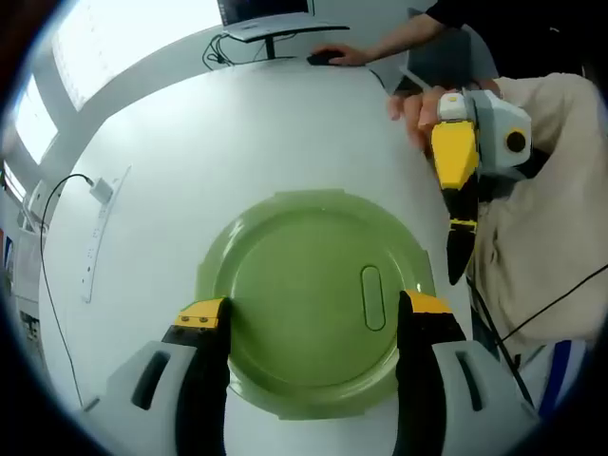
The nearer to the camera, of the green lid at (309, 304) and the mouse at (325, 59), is the green lid.
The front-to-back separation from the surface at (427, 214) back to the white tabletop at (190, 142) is 7.7 cm.
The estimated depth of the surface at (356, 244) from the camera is 13.1 cm.
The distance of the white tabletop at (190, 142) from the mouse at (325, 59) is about 42.7 cm.
